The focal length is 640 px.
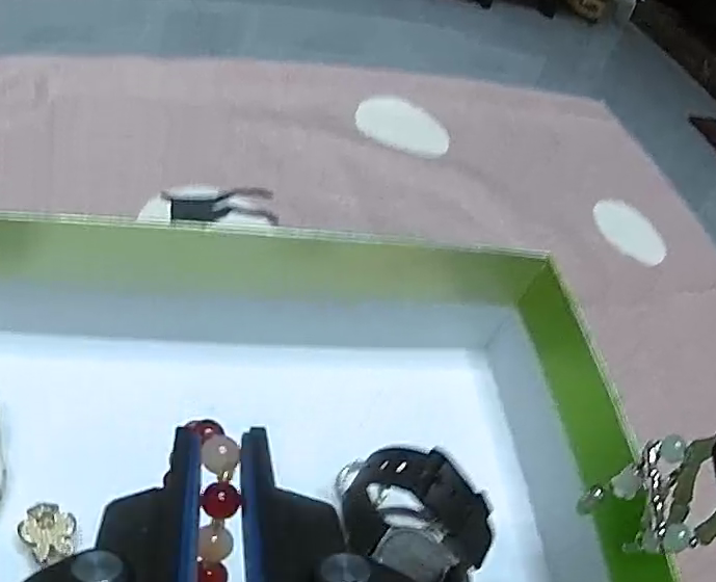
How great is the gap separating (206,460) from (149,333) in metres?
0.153

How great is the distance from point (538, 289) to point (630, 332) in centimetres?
14.2

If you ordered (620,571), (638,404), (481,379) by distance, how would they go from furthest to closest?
1. (638,404)
2. (481,379)
3. (620,571)

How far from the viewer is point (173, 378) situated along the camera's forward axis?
26.3 centimetres

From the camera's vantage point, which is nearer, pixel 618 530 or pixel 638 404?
pixel 618 530

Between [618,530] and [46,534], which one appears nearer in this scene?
[46,534]

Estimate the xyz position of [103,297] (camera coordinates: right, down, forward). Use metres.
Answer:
(-0.101, 0.003, 0.242)

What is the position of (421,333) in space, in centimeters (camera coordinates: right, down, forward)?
(3.1, 2.0, 30.7)

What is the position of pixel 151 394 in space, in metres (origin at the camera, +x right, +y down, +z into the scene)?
(-0.085, 0.044, 0.255)

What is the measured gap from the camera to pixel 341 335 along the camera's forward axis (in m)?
0.294

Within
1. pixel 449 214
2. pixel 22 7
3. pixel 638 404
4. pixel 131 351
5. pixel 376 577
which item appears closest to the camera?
pixel 376 577

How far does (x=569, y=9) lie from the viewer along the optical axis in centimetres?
230.4

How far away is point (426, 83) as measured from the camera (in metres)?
0.506

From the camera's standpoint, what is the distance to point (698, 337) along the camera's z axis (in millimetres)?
415

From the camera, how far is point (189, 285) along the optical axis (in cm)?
24.7

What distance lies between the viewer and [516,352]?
301 mm

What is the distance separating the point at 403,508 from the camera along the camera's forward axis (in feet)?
0.828

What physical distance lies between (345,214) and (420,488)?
0.687 feet

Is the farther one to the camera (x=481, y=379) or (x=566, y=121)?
(x=566, y=121)

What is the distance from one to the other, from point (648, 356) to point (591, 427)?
16.4 cm

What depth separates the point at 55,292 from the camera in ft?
0.765

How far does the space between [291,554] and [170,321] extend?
7.64 inches

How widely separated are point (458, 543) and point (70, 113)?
328 mm
